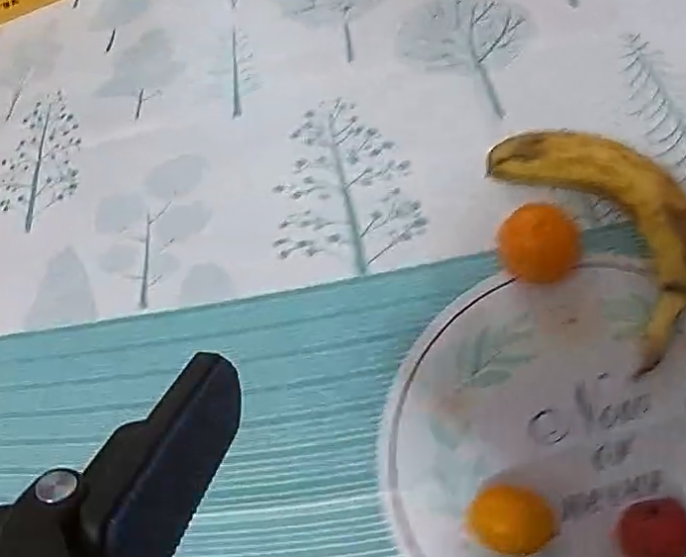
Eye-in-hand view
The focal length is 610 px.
### Depth to the banana seen at (618, 199), please.
~291 mm

### Could you figure out which of the surface at (265, 174) and the small red fruit seen at (656, 529) is farther away?
the surface at (265, 174)

### what is distance of the surface at (622, 29) to the camera
~368 mm

### Need depth of the surface at (114, 181) from the camera.
~385 mm

### what's the real distance the banana seen at (618, 199) to the small red fruit seen at (656, 529)
~169 mm

### What's the z-distance of the surface at (283, 255) from the camera?
~336 mm

